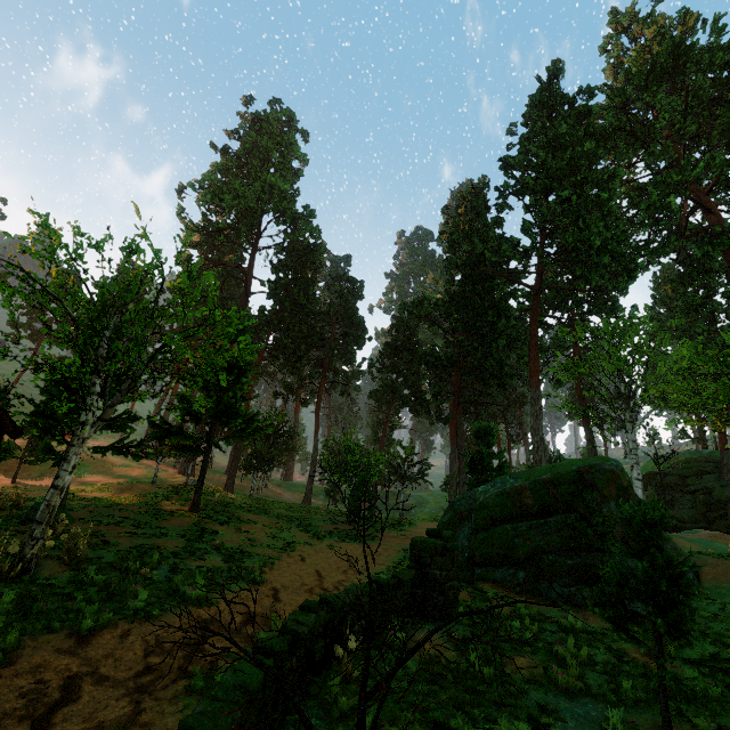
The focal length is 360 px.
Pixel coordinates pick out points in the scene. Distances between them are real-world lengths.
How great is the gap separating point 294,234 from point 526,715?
150ft

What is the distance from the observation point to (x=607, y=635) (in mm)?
9953

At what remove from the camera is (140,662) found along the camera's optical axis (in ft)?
22.3

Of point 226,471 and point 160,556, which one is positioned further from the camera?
point 226,471

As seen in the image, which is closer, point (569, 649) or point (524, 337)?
point (569, 649)

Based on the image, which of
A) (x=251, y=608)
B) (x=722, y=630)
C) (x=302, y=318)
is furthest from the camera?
(x=302, y=318)

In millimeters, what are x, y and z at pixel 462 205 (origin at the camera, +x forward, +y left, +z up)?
(41125, -10988, 17928)

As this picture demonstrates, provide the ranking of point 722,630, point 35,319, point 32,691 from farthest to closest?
point 35,319, point 722,630, point 32,691

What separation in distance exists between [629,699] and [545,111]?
146ft

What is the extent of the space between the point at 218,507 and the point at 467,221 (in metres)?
36.3

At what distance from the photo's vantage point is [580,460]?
46.2ft

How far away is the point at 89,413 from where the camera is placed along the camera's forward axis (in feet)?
35.1

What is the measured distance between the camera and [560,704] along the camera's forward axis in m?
6.52

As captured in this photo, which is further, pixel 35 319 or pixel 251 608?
pixel 35 319

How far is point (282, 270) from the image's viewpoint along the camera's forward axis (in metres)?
44.4

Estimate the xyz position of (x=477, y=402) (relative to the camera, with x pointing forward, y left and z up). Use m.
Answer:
(38.97, -12.00, -3.96)

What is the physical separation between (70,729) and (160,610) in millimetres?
3712

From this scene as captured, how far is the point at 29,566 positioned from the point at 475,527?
46.9 ft

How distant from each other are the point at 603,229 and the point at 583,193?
4438 mm

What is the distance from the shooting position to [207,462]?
20.4 meters

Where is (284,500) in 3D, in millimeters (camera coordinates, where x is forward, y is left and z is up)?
(39844, 8778, -14755)

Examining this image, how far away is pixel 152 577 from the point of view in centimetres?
1066

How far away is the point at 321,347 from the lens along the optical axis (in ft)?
147
